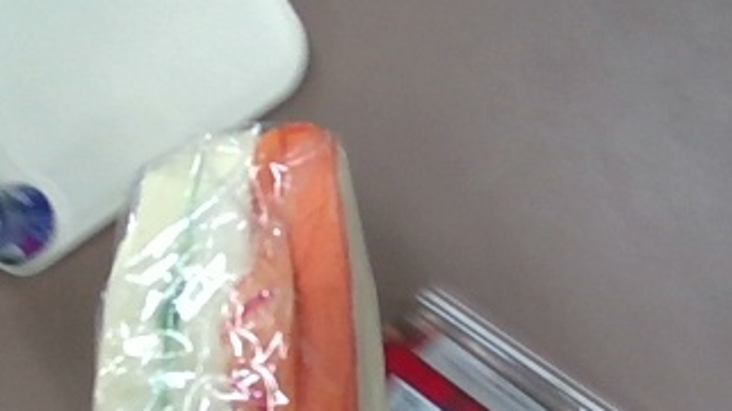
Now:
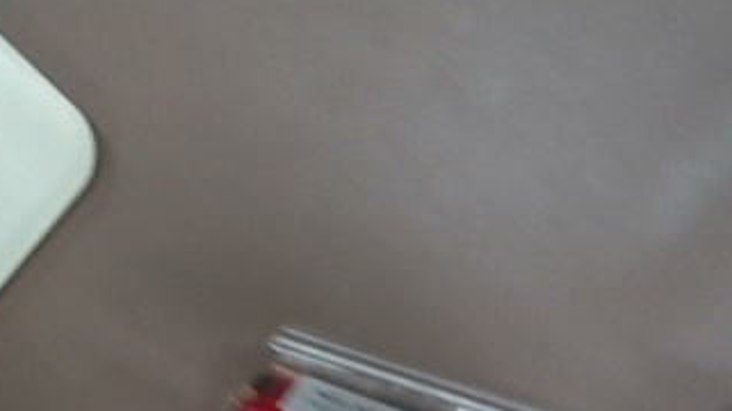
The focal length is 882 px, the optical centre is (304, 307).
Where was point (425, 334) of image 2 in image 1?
[575, 332]
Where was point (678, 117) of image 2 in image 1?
out of view
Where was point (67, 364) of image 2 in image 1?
hidden
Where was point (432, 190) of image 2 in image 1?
[626, 190]
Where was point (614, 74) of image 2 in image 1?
out of view
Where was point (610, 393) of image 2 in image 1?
out of view
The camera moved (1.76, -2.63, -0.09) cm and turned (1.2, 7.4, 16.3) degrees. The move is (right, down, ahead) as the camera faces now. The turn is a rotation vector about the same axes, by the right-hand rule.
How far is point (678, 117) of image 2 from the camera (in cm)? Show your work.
In image 1: out of view, so can't triangulate
Depth ≈ 47.6 cm
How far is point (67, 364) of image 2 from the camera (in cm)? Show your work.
In image 1: hidden, so can't triangulate
Depth ≈ 55.0 cm
